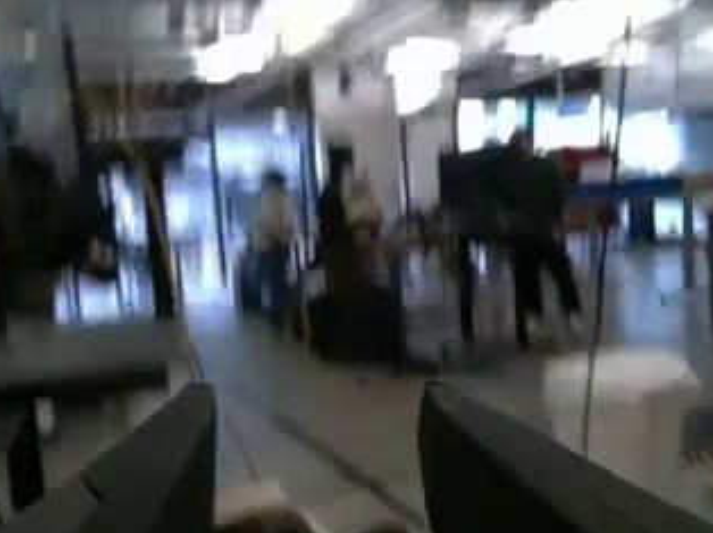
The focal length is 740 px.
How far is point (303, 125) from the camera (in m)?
5.083
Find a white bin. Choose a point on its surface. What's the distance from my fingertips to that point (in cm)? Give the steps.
Where the fingertips would meet: at (326, 409), depth: about 10.9 cm
White bin: at (648, 384), depth: about 215.5 cm
Forward = object depth - fingertip depth = 215.5 - 10.9 = 204.6 cm
Right of the fingertips: about 114.3 cm
Down from the fingertips: about 27.9 cm
Straight-line distance = sqrt(forward^2 + right^2 + down^2) = sqrt(204.6^2 + 114.3^2 + 27.9^2) = 236.0 cm
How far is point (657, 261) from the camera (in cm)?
491.4
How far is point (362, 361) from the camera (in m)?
4.553
